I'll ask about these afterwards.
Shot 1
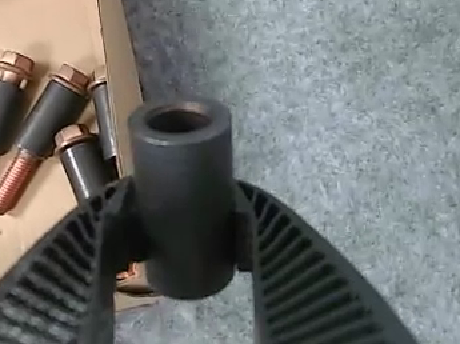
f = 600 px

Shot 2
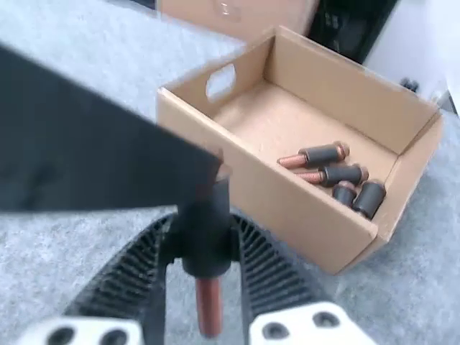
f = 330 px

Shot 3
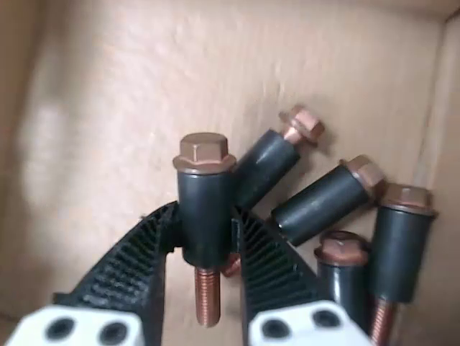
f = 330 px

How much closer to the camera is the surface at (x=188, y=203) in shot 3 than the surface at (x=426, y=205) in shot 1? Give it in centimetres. 13.5 centimetres
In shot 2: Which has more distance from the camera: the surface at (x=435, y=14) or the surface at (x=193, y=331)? The surface at (x=435, y=14)
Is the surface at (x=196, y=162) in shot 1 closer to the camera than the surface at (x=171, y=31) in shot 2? Yes
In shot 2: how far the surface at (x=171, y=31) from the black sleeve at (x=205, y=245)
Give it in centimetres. 40.2 centimetres
